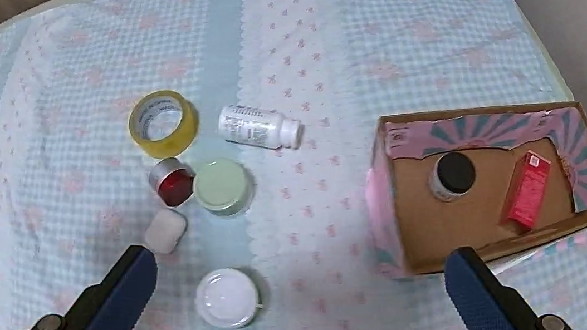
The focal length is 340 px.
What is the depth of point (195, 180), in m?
0.41
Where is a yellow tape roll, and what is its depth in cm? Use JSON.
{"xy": [163, 101], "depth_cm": 48.0}
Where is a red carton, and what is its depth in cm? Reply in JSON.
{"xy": [525, 196], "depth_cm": 36.5}
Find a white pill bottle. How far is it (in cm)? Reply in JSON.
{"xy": [246, 126], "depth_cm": 43.8}
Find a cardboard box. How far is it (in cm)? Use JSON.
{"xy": [416, 228], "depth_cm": 40.0}
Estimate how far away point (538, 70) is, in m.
0.49
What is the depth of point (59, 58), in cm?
57.2
